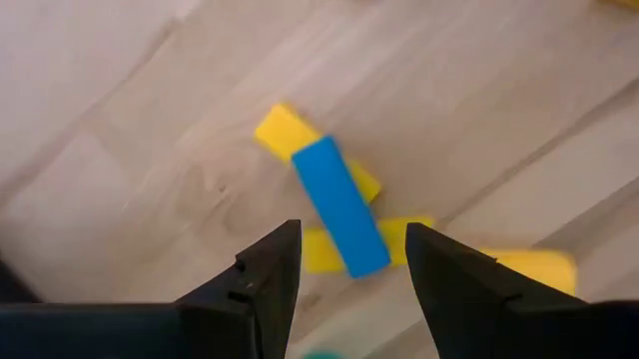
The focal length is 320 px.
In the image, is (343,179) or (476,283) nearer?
(476,283)

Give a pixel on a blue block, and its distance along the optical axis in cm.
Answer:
(340, 207), 18.1 cm

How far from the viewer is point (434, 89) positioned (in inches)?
7.14

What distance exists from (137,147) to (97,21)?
77mm

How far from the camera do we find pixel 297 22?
0.181m

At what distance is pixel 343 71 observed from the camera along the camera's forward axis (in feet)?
0.604

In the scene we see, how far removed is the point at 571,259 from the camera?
193 mm

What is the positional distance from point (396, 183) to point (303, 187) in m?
0.057

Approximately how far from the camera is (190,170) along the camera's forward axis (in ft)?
0.671

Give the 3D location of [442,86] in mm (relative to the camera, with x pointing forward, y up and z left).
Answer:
(181, 54, -68)

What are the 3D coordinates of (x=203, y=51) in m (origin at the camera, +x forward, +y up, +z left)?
(0.189, 0.077, 0.070)

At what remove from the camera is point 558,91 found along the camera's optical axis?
17.5 cm

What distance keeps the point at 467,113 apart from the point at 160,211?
200mm

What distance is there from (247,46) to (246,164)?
6.9cm

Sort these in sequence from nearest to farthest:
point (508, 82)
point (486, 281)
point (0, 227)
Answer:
1. point (486, 281)
2. point (508, 82)
3. point (0, 227)

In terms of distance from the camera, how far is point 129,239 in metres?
0.219

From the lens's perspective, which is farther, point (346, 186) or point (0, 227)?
point (0, 227)

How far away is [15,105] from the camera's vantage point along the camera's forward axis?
20.8 centimetres
